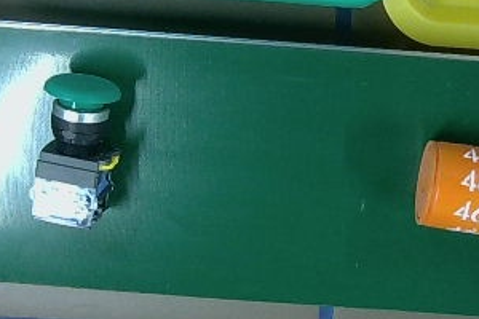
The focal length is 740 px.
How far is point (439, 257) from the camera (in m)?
0.427
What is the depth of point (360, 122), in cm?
41.1
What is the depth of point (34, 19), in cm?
46.8
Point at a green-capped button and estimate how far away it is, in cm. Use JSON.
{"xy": [80, 91], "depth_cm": 39.5}
